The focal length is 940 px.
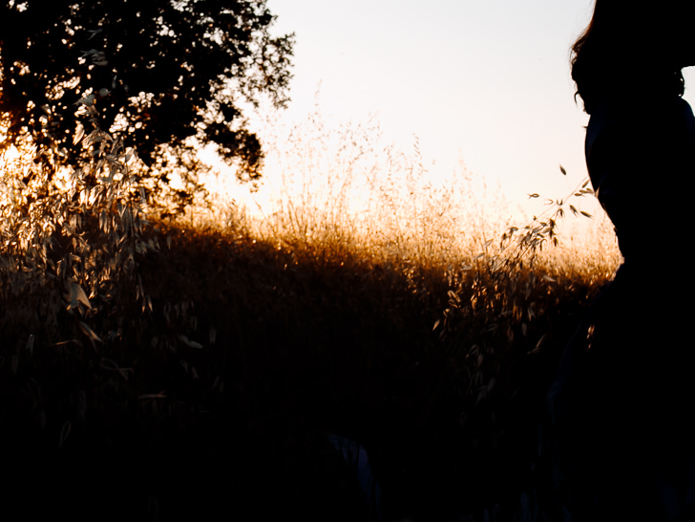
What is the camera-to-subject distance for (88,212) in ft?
11.4

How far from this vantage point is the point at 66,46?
15202 mm

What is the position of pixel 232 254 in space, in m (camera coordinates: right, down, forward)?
(-1.08, -0.05, 8.85)

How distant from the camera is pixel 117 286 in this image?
343cm

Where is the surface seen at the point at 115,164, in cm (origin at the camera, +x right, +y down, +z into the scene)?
(-77, -32, 305)

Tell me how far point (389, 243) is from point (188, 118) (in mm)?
7704

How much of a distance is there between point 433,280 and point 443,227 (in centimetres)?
267

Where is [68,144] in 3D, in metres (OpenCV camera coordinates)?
(-1.43, -0.59, 4.70)

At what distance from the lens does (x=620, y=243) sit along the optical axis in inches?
98.3

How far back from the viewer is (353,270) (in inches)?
309

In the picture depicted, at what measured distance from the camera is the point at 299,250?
9344 mm

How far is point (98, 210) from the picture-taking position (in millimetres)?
3089

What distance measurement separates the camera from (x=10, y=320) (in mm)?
2772

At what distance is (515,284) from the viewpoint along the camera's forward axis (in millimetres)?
5850

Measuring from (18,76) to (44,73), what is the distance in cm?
62
